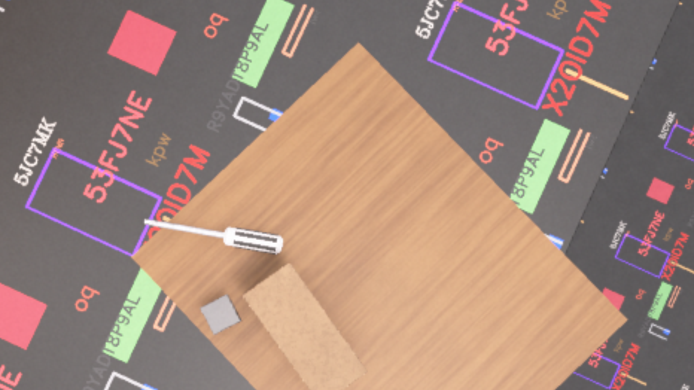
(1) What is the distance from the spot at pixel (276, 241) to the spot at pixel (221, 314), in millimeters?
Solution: Roughly 87 mm.
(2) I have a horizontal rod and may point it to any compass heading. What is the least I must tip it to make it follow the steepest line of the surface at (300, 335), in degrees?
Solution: Roughly 0°.
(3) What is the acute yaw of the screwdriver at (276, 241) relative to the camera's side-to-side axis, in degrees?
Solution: Roughly 10°.
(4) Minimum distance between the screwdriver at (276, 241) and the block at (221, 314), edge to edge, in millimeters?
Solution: Roughly 46 mm.
